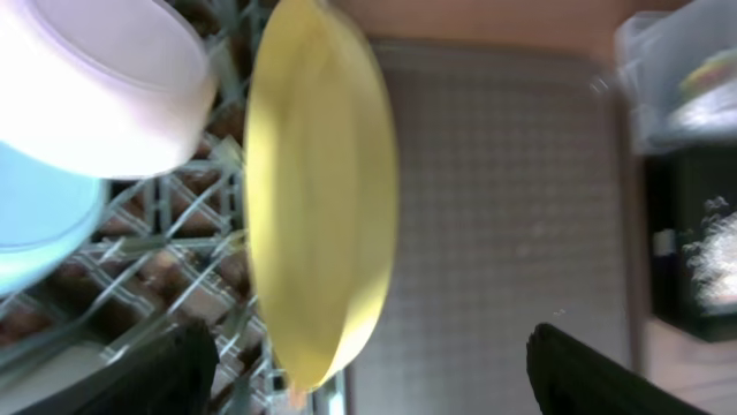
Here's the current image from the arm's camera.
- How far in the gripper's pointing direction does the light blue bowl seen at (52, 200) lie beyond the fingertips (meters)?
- about 0.099 meters
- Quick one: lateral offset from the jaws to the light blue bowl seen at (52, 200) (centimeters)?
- 16.1 centimeters left
